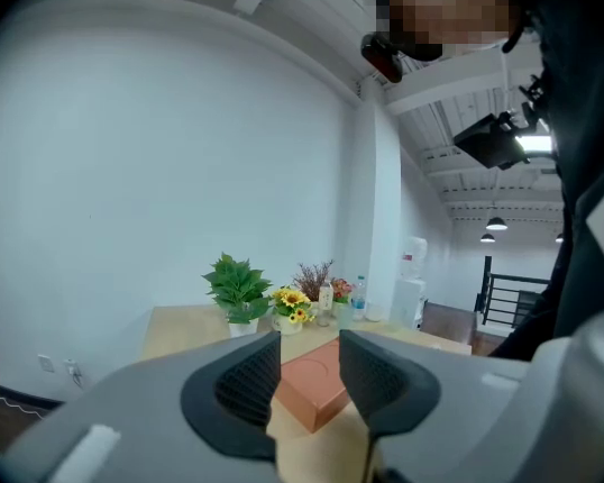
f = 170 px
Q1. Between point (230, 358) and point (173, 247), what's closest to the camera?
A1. point (230, 358)

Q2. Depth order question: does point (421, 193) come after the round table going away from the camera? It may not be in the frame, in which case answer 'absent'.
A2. absent

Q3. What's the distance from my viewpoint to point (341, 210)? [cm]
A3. 135

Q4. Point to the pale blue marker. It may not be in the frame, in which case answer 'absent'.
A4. absent

